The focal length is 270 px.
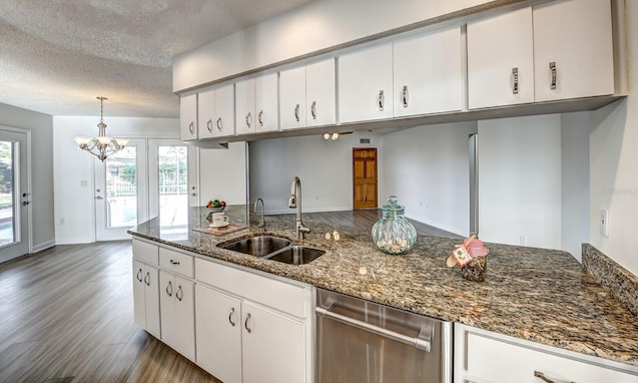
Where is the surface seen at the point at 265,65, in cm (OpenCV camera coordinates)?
(-40, -95, 204)

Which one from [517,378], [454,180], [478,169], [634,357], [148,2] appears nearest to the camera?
[634,357]

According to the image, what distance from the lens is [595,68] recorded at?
1.08 meters

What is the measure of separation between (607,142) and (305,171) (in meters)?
7.01

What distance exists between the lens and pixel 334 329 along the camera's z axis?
1.20 meters

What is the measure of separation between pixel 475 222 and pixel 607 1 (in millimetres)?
3497

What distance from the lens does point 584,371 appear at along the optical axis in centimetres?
78

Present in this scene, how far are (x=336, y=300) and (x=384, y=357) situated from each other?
28 centimetres

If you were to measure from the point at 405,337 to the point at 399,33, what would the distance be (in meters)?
1.54

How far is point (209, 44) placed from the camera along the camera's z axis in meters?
2.38

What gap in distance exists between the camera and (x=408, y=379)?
3.35ft

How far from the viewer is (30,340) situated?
7.48ft

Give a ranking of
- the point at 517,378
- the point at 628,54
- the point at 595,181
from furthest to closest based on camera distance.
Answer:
the point at 595,181 > the point at 628,54 > the point at 517,378

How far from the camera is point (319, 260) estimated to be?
4.85ft

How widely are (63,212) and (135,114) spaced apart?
7.84 feet

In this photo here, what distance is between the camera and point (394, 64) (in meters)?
1.55

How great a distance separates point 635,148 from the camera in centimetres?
96

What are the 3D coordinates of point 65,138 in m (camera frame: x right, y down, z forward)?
(-4.96, -1.03, 5.30)

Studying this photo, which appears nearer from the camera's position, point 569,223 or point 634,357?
point 634,357

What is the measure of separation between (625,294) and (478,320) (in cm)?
56

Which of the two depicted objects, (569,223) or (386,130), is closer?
(569,223)

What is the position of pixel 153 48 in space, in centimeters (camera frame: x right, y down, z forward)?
(-153, -132, 250)

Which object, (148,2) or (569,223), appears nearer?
(148,2)
